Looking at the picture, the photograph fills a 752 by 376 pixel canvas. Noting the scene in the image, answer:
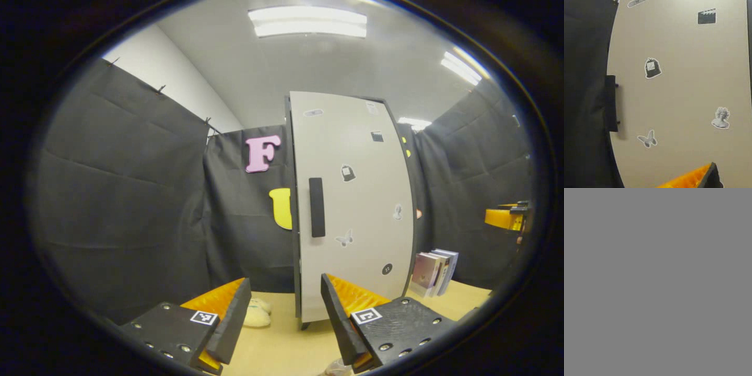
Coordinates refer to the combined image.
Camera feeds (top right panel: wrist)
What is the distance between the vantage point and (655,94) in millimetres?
432

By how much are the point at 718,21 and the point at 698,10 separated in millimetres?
56

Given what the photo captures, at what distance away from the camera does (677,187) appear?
0.412ft

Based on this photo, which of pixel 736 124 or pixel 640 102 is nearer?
pixel 736 124

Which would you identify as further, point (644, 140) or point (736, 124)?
point (644, 140)

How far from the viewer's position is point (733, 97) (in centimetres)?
37.8

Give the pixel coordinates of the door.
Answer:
(686,97)

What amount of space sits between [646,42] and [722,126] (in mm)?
268

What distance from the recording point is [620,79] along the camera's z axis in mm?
477

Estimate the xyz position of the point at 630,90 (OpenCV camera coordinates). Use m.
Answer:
(-0.066, -0.008, 0.462)

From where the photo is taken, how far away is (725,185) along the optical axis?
38.0cm

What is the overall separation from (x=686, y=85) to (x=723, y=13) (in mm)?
198

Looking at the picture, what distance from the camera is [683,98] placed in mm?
409

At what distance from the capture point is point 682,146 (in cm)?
41.0

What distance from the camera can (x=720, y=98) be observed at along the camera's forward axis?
0.386 meters

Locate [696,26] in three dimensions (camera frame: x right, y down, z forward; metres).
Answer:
(0.076, -0.165, 0.404)

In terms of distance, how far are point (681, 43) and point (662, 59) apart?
0.056 m
